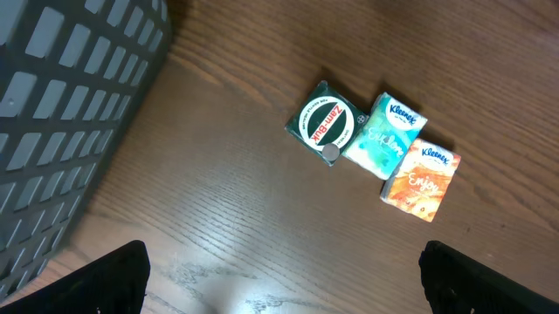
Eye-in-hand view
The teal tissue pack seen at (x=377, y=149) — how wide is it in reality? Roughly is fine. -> About 5 centimeters
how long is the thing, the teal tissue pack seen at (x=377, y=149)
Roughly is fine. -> About 7 centimeters
